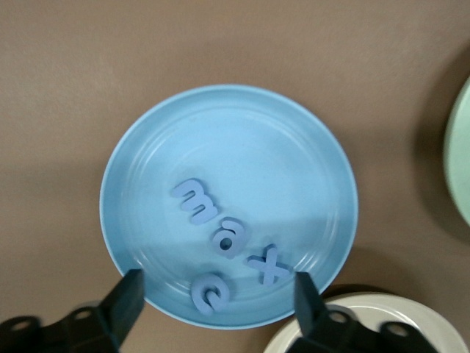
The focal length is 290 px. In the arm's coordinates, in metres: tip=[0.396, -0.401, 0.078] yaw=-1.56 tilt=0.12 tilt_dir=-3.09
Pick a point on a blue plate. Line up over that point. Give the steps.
Blue plate: at (147, 147)
Going straight down, the gripper lands at: (224, 237)
Error right in the picture ≈ -0.056 m
Error up in the picture ≈ 0.076 m
Picture right, in the arm's axes = (cos(yaw), sin(yaw)) = (cos(-1.56), sin(-1.56)) = (0.011, -1.000)
Picture up, in the arm's axes = (-sin(yaw), cos(yaw)) = (1.000, 0.011)
Move = error right × picture right + error up × picture up = -0.056 × (0.011, -1.000) + 0.076 × (1.000, 0.011) = (0.075, 0.057) m
Target = tip + move = (0.396, -0.401) + (0.075, 0.057) = (0.471, -0.344) m
Distance to move = √(0.075² + 0.057²) = 0.094 m
Lined up to begin with (within 0.02 m)? 0.094 ≥ 0.02, so no
